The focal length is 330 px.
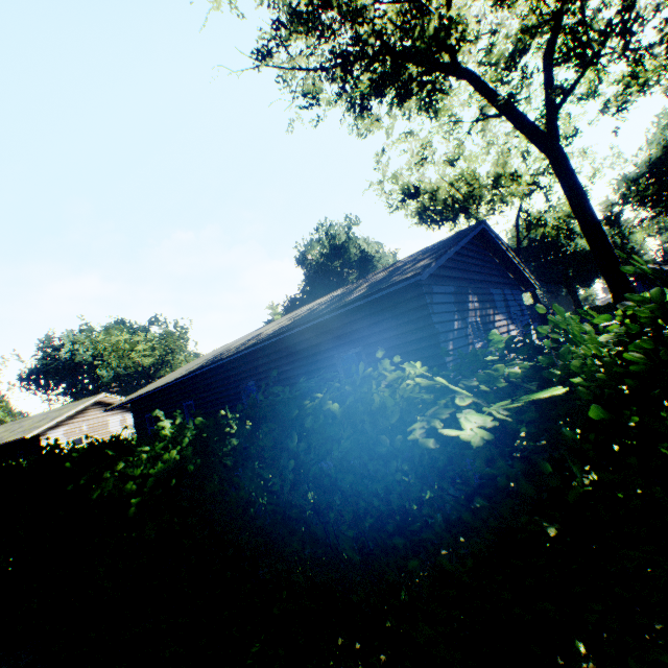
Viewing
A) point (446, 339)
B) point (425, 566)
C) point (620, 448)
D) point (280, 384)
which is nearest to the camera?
point (620, 448)

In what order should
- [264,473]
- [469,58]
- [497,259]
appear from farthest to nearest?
1. [469,58]
2. [497,259]
3. [264,473]

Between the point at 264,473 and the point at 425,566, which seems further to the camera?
the point at 425,566

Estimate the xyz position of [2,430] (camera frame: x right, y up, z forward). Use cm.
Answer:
(-2972, -866, 2995)

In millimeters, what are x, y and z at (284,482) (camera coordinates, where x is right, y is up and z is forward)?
(-375, -1125, 2525)

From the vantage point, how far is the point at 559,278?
58.3m

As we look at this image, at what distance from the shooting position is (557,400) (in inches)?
68.8

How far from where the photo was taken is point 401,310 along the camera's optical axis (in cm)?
806

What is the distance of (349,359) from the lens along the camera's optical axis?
21.0m

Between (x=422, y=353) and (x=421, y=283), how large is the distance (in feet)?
5.32

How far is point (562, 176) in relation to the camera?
11.6 metres

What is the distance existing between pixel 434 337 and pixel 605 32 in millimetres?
11238

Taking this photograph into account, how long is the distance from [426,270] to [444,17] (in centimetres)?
997

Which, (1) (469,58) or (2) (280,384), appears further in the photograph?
(1) (469,58)

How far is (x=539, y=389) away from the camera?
1839mm

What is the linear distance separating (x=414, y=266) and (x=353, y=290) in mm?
2985

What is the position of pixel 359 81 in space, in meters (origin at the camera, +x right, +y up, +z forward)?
(1.26, 12.39, 16.42)

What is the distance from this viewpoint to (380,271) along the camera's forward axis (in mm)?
12805

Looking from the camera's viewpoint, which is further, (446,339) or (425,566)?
(446,339)

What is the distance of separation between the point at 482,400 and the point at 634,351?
68 cm

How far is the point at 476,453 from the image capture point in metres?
1.79

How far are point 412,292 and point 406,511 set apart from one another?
615cm

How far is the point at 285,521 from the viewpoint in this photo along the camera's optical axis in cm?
269
